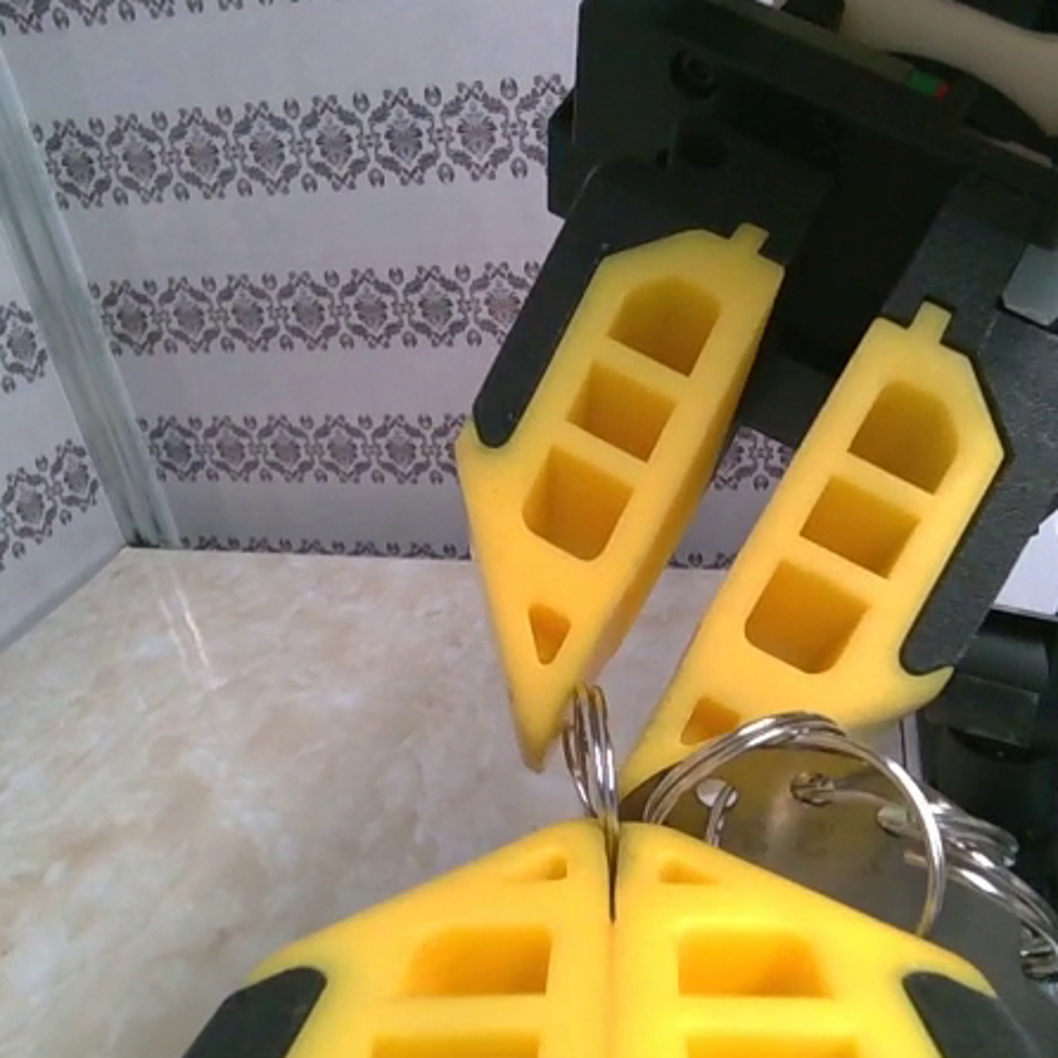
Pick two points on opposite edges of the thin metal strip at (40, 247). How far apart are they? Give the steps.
True size ≈ 5.1 cm
Opposite edges: (13, 259), (70, 236)
Apparent size = √((70 − 13)² + (259 − 236)²) = 61 px
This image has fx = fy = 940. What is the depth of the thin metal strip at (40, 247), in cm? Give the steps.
Distance from the camera = focal length × true size ÷ apparent size = 940 × 5.1 ÷ 61 = 78.6 cm
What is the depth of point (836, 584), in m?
0.103
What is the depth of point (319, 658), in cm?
70.8
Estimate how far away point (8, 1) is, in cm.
72.3
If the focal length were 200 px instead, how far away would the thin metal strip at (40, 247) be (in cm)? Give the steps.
Distance from the camera = focal length × true size ÷ apparent size = 200 × 5.1 ÷ 61 = 16.7 cm
